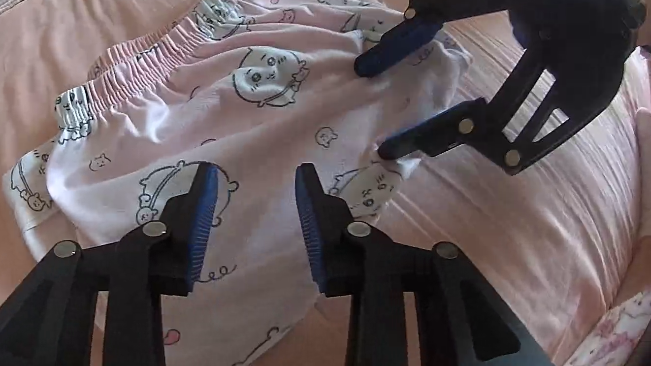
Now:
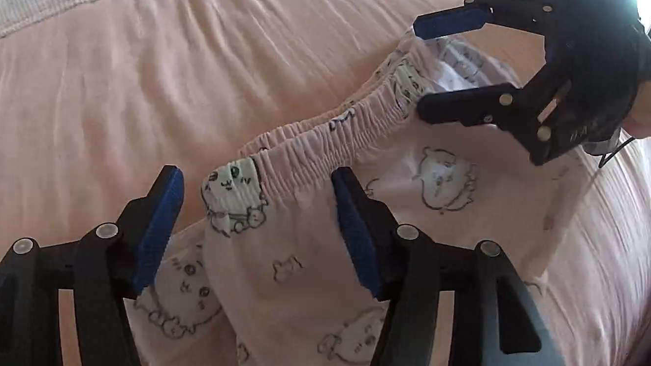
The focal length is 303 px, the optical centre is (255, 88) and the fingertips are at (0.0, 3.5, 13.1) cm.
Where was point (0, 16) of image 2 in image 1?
out of view
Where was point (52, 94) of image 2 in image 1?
out of view
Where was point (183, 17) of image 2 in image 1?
[74, 0]
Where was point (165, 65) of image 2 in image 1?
[57, 35]
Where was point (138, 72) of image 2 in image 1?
[39, 46]
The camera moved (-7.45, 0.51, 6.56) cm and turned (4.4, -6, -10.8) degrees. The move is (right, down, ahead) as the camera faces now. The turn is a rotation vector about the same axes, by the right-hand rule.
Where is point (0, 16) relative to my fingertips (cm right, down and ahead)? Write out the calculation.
Same point in image 1: out of view, so can't triangulate
Estimated depth ≈ 20.1 cm
Right of the camera ≈ -23.8 cm
Down from the camera ≈ -6.7 cm
From the fingertips = (right, down, depth) - fingertips = (-23.8, -6.7, 20.1) - (0.0, 3.5, 13.1) = (-23.8, -10.2, 7.0) cm
Between the fingers? no
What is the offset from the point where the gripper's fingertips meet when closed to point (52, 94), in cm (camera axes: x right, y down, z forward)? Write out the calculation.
Same point in image 1: out of view, so can't triangulate
Estimated depth ≈ 16.4 cm
Right of the camera ≈ -13.2 cm
Down from the camera ≈ 0.4 cm
From the fingertips = (right, down, depth) - fingertips = (-13.2, 0.4, 16.4) - (0.0, 3.5, 13.1) = (-13.2, -3.1, 3.3) cm
Between the fingers? no
